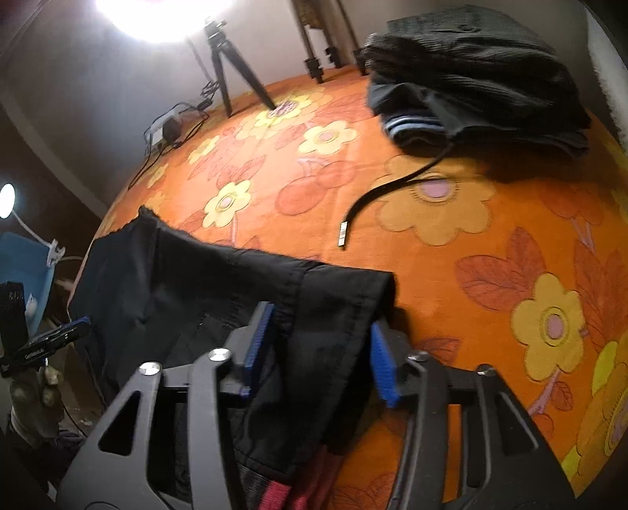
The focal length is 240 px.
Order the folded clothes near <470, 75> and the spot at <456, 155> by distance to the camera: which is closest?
the folded clothes near <470, 75>
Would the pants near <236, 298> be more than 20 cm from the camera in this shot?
no
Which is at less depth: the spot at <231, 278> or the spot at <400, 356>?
the spot at <400, 356>
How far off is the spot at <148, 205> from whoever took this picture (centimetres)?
34.9 cm
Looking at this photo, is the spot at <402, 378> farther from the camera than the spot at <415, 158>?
no
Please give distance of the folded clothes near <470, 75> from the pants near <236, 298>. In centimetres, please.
25.1 cm
